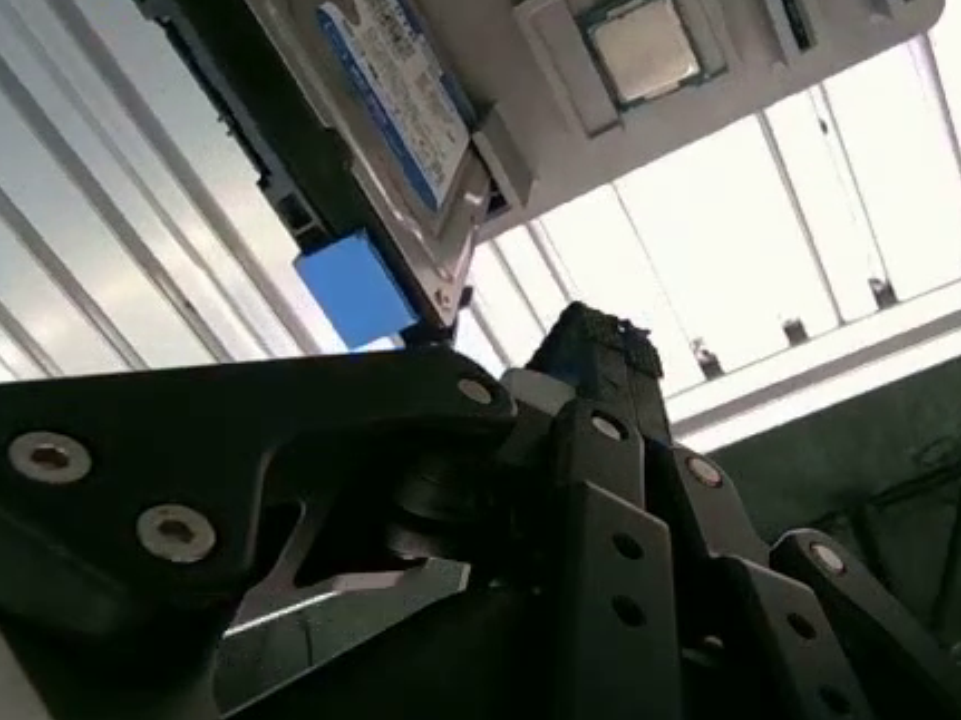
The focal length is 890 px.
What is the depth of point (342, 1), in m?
0.24
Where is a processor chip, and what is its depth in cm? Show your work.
Location: (643, 43)
Edge pixels: (625, 4), (662, 92)
Size in pixels = √((662 − 625)² + (92 − 4)²) = 95 px
Physical size ≈ 3.3 cm
Distance from the camera = focal length × physical size ÷ size in pixels = 890 × 3.3 ÷ 95 = 30.9 cm
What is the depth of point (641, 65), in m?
0.32
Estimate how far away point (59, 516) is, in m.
0.07
